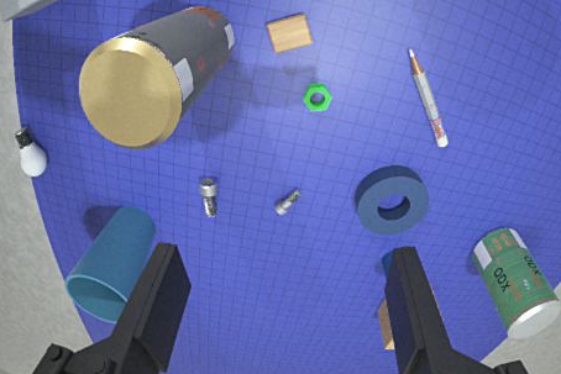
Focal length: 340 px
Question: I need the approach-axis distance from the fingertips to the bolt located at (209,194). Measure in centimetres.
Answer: 16.6 cm more.

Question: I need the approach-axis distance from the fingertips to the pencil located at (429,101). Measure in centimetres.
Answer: 18.1 cm more.

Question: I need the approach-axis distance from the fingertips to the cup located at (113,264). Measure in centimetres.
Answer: 9.6 cm more.

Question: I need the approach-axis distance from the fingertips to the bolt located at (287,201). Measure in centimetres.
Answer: 17.8 cm more.

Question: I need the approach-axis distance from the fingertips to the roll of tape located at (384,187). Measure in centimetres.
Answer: 17.2 cm more.

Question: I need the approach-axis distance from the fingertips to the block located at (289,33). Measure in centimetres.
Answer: 17.0 cm more.

